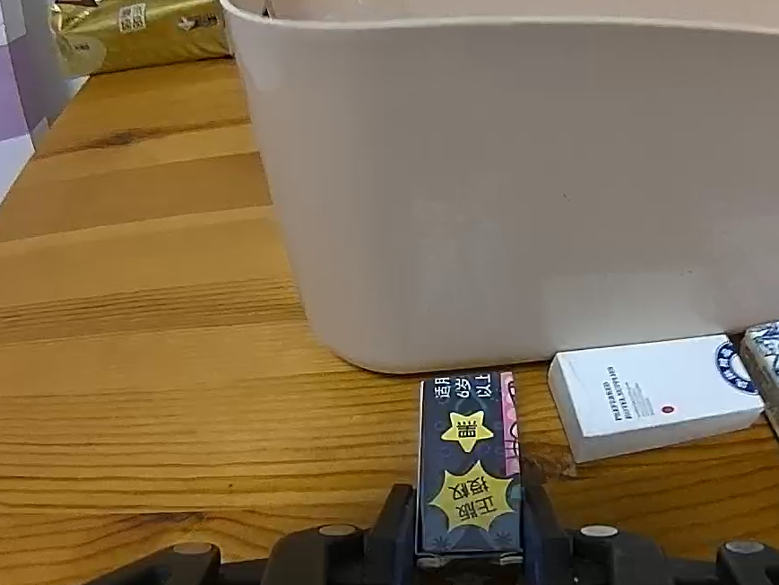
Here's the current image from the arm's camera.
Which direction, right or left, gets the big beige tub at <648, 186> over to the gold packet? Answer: left
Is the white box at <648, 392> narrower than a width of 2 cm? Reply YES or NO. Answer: NO
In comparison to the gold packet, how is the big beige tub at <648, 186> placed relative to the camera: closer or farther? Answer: closer
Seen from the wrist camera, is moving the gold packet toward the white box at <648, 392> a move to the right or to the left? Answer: right
